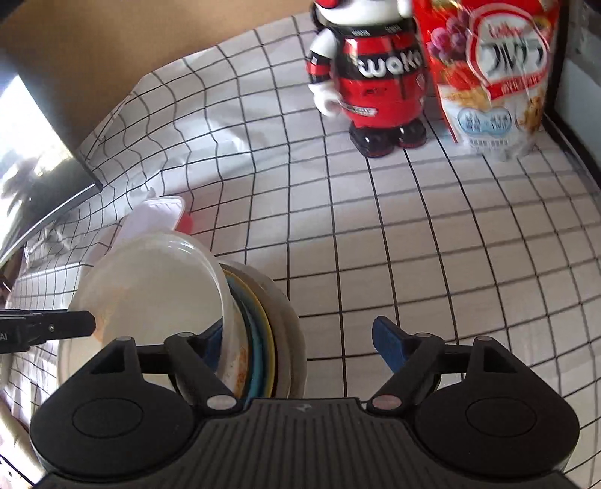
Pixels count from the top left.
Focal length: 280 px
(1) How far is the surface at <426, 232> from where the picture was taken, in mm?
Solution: 250 mm
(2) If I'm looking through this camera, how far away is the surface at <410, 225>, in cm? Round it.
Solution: 26 cm
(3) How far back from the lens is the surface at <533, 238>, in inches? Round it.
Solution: 8 in
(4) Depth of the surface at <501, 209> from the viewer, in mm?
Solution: 235 mm
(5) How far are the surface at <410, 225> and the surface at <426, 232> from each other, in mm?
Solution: 18 mm
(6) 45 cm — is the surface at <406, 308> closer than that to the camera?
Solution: Yes
